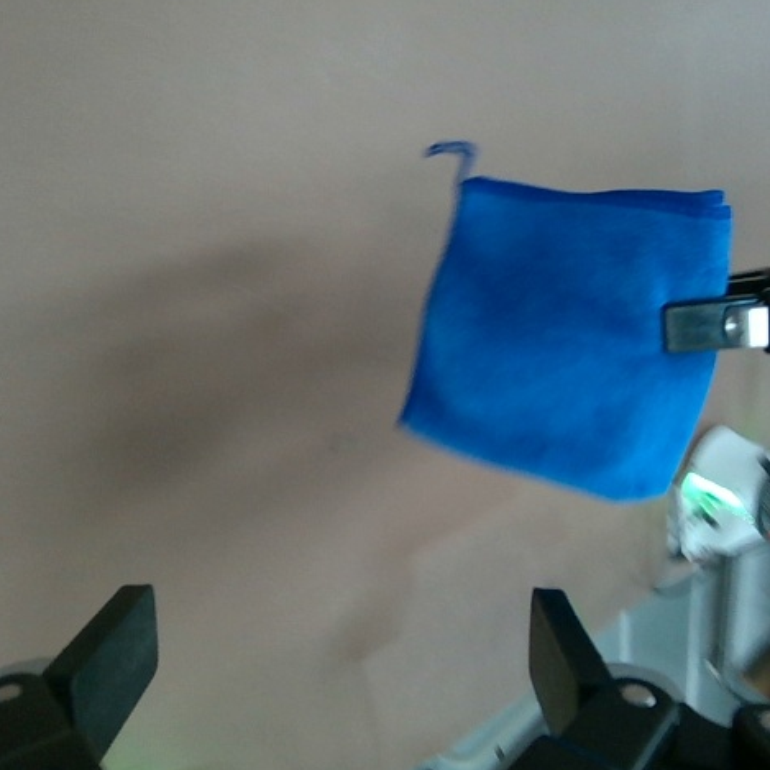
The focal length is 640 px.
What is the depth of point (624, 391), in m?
0.31
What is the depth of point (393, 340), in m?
0.66
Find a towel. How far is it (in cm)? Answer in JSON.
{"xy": [547, 378], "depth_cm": 31.7}
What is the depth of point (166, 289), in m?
0.52
